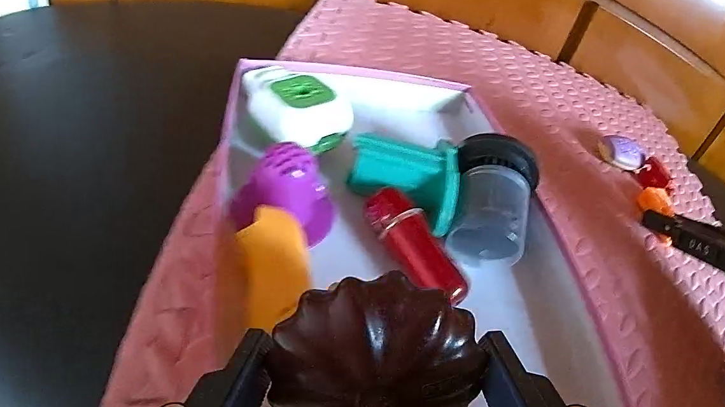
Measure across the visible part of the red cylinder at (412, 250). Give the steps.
Physical span ≈ 2.3 cm
Edge pixels: (396, 261), (434, 236)
Span in pixels = √((434 - 396)² + (261 - 236)²) = 45 px
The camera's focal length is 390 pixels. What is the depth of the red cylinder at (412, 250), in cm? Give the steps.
Distance = focal length × physical span / span in pixels = 390 × 2.3 / 45 = 19.9 cm
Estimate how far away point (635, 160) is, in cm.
34.7
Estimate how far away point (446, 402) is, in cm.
10.1
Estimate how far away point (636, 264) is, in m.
0.28
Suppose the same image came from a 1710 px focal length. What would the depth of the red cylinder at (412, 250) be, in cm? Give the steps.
Distance = focal length × physical span / span in pixels = 1710 × 2.3 / 45 = 87.4 cm
